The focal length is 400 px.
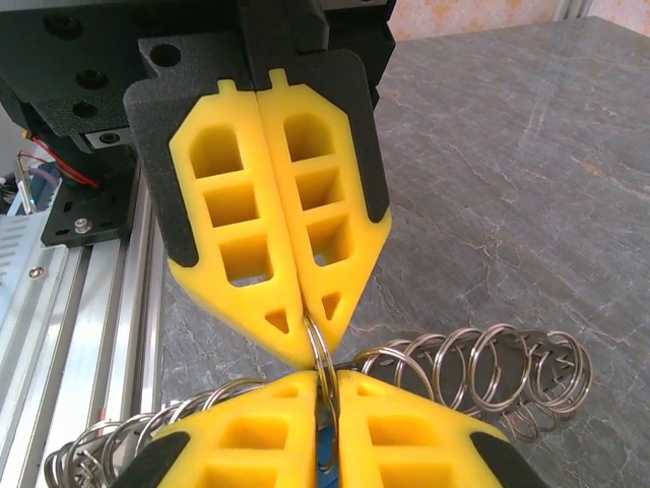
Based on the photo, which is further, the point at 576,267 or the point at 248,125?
the point at 576,267

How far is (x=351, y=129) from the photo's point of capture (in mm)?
91

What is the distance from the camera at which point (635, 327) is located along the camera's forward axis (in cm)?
25.3

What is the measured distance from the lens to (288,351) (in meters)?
0.09

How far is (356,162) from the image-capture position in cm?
9.1

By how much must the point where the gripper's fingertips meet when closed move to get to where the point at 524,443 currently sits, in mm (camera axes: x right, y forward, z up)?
(103, 115, -72)

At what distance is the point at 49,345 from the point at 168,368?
0.09 meters

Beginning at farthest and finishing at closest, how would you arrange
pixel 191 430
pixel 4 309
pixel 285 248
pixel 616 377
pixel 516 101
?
pixel 516 101 → pixel 4 309 → pixel 616 377 → pixel 285 248 → pixel 191 430

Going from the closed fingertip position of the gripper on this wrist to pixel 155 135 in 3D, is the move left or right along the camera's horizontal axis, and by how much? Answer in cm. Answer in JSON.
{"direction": "left", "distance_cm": 3.5}

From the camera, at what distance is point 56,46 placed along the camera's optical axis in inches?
3.27

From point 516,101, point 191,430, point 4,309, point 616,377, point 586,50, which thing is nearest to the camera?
point 191,430

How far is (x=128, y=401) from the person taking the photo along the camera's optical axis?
0.24 metres

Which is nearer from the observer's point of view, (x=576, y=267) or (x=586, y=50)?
(x=576, y=267)

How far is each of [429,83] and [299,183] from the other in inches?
19.19

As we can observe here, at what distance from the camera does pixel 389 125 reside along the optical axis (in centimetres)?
44.6

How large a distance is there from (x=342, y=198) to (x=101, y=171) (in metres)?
0.35

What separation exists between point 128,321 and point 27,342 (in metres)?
0.07

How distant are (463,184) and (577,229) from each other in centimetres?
9.9

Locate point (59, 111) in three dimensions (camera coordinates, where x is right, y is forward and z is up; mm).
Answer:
(-69, 101, 33)

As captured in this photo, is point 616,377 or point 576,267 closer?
point 616,377

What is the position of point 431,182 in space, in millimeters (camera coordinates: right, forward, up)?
(95, 369, 54)

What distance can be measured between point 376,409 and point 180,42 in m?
0.09

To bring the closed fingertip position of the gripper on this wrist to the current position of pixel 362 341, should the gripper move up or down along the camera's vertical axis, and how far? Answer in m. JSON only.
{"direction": "down", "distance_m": 0.029}

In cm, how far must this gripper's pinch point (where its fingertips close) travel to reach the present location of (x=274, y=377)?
15.8

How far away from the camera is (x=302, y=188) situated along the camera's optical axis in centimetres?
9.1

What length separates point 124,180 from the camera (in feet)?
1.22

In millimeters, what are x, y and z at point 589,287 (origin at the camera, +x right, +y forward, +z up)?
(183, 277, -33)
